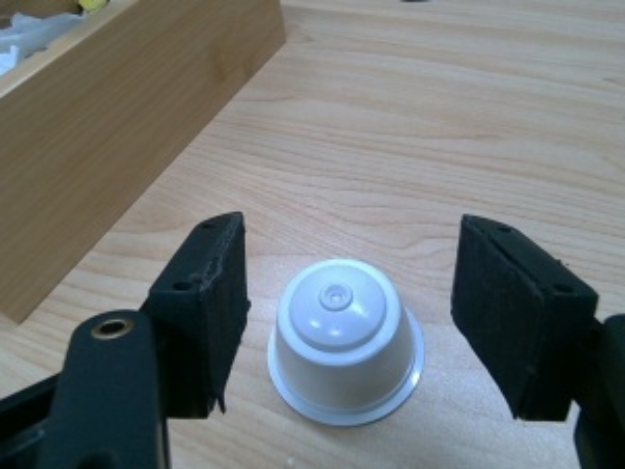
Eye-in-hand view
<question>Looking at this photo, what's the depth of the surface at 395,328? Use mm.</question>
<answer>130 mm</answer>
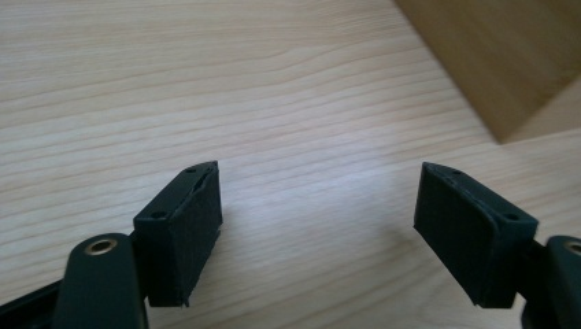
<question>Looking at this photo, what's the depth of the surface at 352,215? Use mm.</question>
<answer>109 mm</answer>
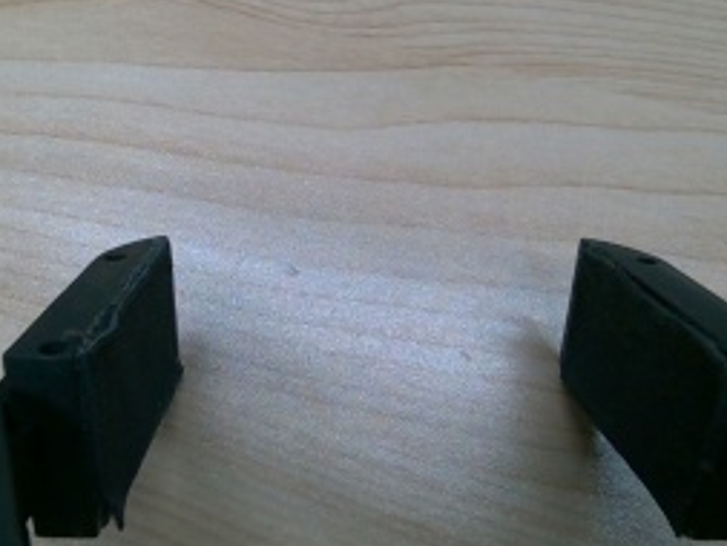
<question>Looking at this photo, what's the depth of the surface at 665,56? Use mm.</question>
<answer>144 mm</answer>
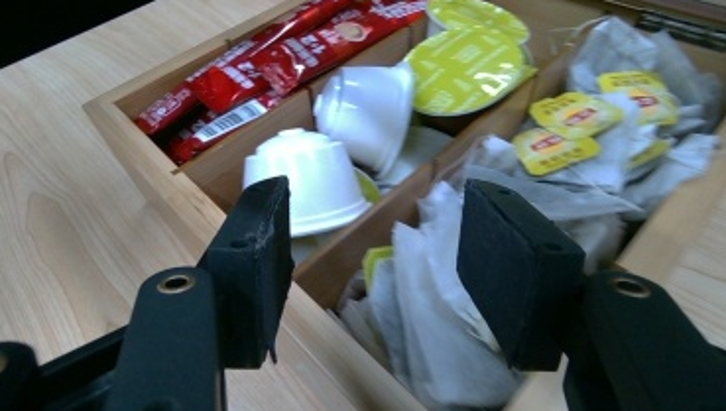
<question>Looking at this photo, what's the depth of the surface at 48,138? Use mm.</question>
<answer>301 mm</answer>
